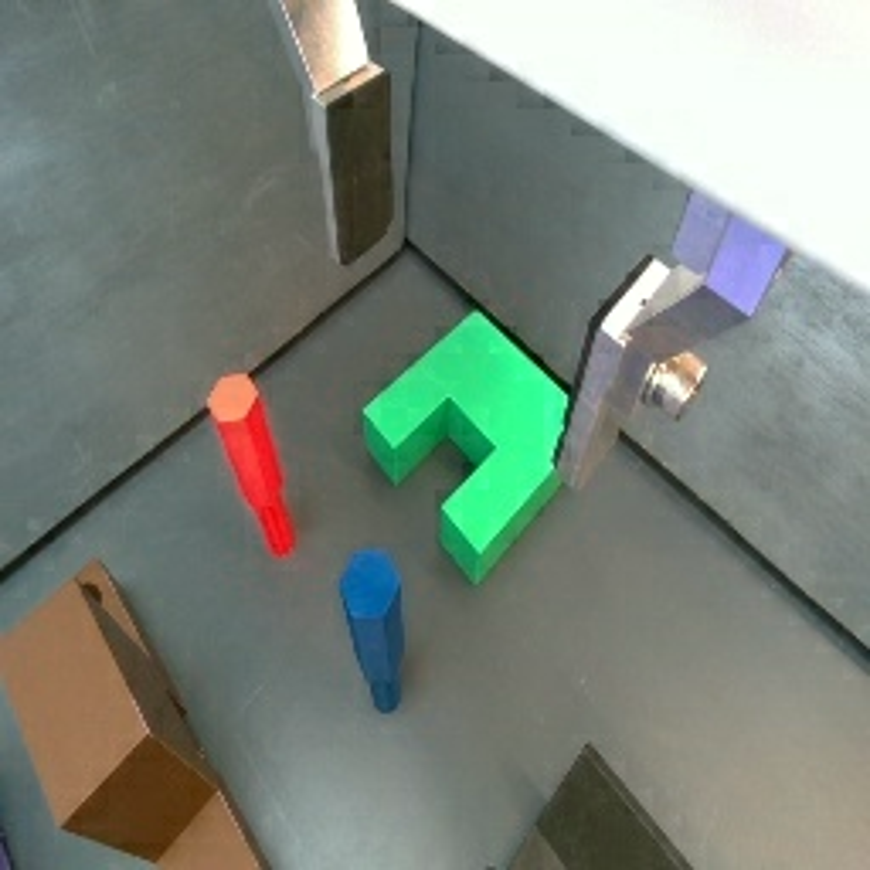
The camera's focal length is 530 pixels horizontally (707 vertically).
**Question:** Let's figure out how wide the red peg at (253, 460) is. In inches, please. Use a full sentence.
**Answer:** To fit around the red peg at (253, 460), the fingers should spread 0.8 inches.

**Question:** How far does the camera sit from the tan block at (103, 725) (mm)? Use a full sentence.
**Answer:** In camera coordinates, the tan block at (103, 725) has a depth of 173 millimetres.

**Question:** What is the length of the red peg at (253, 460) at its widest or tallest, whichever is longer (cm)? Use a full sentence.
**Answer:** The longest visible dimension of the red peg at (253, 460) is 9.9 centimetres.

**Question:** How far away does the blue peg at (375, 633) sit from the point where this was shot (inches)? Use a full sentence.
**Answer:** Relative to the camera, the blue peg at (375, 633) sits at a depth of 7.9 inches.

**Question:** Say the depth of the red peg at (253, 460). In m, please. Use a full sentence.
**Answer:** The red peg at (253, 460) lies at roughly 0.249 metres from the camera.

